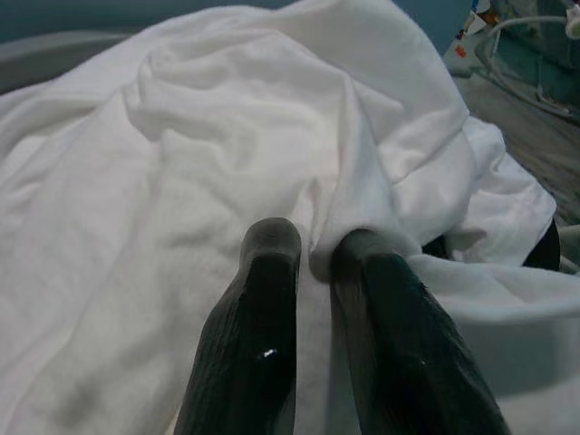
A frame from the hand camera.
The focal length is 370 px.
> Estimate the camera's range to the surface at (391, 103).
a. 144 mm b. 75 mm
a. 144 mm
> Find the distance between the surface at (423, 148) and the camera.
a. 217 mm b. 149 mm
b. 149 mm
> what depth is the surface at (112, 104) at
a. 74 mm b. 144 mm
b. 144 mm
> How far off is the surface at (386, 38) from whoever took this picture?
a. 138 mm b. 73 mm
a. 138 mm
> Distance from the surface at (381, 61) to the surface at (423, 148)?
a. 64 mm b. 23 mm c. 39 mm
c. 39 mm
